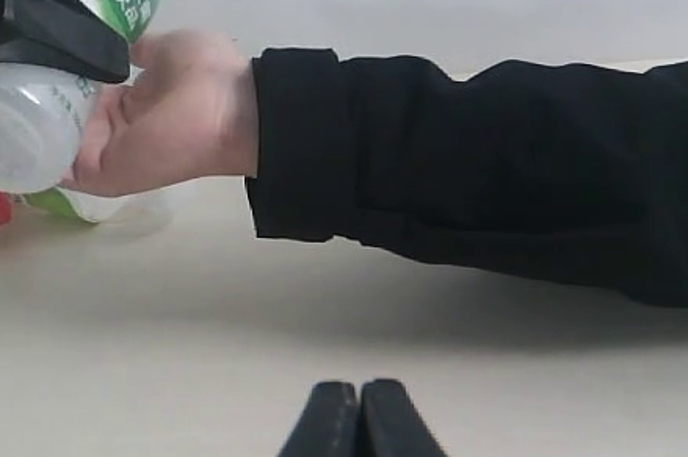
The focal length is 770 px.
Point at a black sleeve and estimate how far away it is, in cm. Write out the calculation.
Position in the image: (684, 183)
Edge pixels: (549, 278), (550, 67)
Apparent size = √((550 - 549)² + (278 - 67)²) = 211 px
True size ≈ 9.2 cm
Distance = focal length × true size / apparent size = 770 × 9.2 / 211 = 33.6 cm
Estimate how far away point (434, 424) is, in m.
0.344
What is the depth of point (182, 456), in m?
0.339
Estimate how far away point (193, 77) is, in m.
0.325
